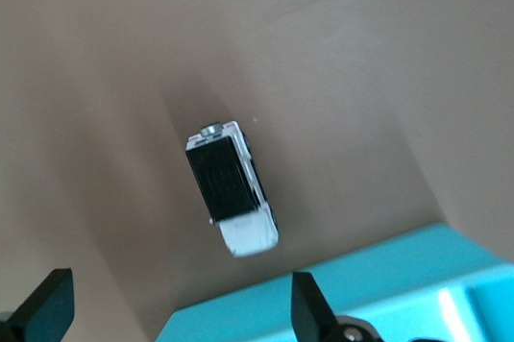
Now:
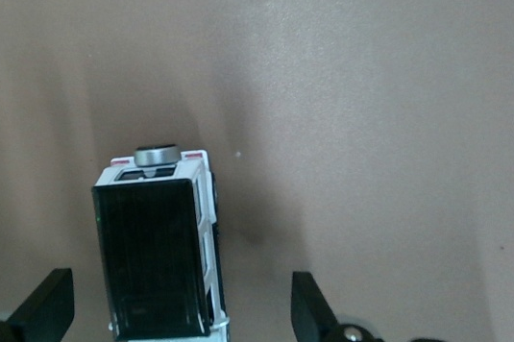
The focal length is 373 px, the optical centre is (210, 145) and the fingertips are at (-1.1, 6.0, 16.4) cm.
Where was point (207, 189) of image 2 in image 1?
[240, 140]
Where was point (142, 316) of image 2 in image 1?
[223, 208]
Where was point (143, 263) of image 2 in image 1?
[218, 179]
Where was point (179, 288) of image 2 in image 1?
[237, 189]
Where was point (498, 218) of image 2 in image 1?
[412, 116]
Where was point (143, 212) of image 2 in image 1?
[212, 155]
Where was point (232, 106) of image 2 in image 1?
[245, 94]
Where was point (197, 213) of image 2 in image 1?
[237, 152]
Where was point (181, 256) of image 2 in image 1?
[234, 173]
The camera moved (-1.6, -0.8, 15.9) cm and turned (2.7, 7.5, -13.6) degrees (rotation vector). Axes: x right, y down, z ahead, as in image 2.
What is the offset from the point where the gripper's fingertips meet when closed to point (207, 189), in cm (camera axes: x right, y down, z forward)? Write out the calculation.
In image 1: (240, 140)
Lens distortion: small
Corrected for the turn = (240, 140) rotated by (-2.7, -7.5, 13.6) degrees = (190, 159)
Parallax in y = 159 - 189 = -30 px
Pixels from centre = 159 - 145 = 14 px
Depth = (focal length × move down - pixels from centre × move ahead) / parallax = (373 × (-0.8) - 14 × 15.9) / (-30) = (-298.4 - 222.6) / (-30) = -521 / (-30) = 17.4 cm
Right of the camera = (x - centre x) × depth / focal length = (207 - 210) × 17.4 / 373 = -0.1 cm
Down from the camera = (y - centre y) × depth / focal length = (189 - 145) × 17.4 / 373 = 2.1 cm
From the fingertips = (right, down, depth) - fingertips = (-0.1, 2.1, 17.4) - (-1.1, 6.0, 16.4) = (1.0, -3.9, 1.0) cm
Between the fingers? no
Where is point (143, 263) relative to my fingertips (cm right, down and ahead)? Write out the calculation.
In image 1: (218, 179)
Lens distortion: small
Corrected for the turn = (218, 179) rotated by (-2.7, -7.5, 13.6) degrees = (159, 192)
Parallax in y = 192 - 263 = -71 px
Pixels from centre = 192 - 145 = 47 px
Depth = (focal length × move down - pixels from centre × move ahead) / parallax = (373 × (-0.8) - 47 × 15.9) / (-71) = (-298.4 - 747.3) / (-71) = -1045.7 / (-71) = 14.7 cm
Right of the camera = (x - centre x) × depth / focal length = (143 - 210) × 14.7 / 373 = -2.6 cm
Down from the camera = (y - centre y) × depth / focal length = (263 - 145) × 14.7 / 373 = 4.7 cm
From the fingertips = (right, down, depth) - fingertips = (-2.6, 4.7, 14.7) - (-1.1, 6.0, 16.4) = (-1.5, -1.3, -1.7) cm
Between the fingers? maybe
